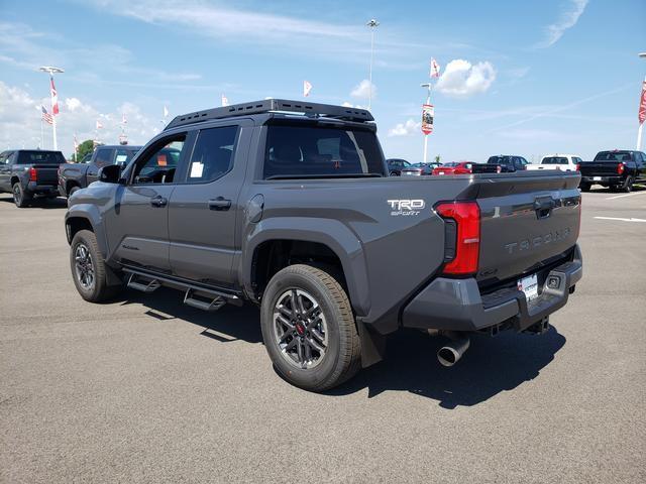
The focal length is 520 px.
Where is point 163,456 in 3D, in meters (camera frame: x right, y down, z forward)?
(-0.85, 1.14, 2.73)

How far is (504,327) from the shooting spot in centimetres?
317

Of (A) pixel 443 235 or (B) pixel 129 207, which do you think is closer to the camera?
(A) pixel 443 235

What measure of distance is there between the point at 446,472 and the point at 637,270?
250 inches

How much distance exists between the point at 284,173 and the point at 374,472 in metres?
2.31

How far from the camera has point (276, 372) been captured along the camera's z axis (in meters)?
3.85

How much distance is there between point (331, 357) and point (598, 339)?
2698mm

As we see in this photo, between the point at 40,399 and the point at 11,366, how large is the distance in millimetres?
777

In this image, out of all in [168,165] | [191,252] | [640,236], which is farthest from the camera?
[640,236]

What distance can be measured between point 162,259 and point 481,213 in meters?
3.04

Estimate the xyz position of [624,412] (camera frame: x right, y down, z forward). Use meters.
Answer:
(1.87, 1.06, 3.20)

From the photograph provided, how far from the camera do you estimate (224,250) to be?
406 cm

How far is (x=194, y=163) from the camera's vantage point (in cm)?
448

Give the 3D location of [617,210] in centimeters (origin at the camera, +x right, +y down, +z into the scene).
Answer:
(957, -103, 1677)

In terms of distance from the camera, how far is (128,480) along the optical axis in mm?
2514

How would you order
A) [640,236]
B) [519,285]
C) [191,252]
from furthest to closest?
[640,236], [191,252], [519,285]

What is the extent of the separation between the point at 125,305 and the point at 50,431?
9.63 feet

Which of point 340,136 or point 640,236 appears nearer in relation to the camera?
point 340,136

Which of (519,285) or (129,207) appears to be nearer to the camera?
(519,285)

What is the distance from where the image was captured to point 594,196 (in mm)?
23047

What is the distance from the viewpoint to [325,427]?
10.0ft

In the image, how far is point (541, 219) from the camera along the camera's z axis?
3359 mm

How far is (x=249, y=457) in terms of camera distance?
2717mm
